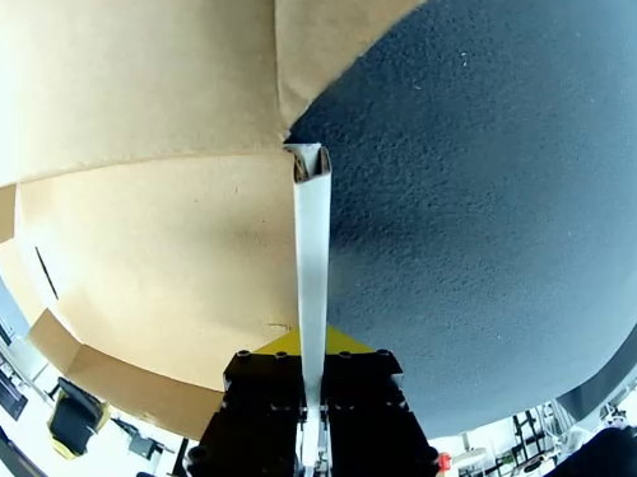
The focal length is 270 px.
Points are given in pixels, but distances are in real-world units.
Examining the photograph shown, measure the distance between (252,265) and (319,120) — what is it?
0.057 metres

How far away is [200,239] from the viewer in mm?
96

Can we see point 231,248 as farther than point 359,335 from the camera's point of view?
No

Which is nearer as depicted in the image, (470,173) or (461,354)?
(470,173)

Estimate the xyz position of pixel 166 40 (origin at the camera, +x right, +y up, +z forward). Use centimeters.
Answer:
(-5.2, 6.8, 6.2)

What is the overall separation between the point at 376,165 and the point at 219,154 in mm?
52

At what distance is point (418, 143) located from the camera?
0.081 m

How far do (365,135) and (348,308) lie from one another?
0.072m

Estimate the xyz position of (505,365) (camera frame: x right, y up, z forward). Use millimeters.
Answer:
(130, -90, 138)

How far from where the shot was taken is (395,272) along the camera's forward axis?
0.105m

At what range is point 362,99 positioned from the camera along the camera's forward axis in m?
0.076

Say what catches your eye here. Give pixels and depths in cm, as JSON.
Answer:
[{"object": "box floor", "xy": [161, 257], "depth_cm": 9.9}]

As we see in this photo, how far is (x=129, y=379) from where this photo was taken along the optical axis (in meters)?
0.123

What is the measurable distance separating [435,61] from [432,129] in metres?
0.024

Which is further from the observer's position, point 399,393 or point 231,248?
point 231,248

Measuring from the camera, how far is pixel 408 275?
0.345 feet

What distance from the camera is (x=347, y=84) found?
0.074 metres

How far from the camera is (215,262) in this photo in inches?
3.91
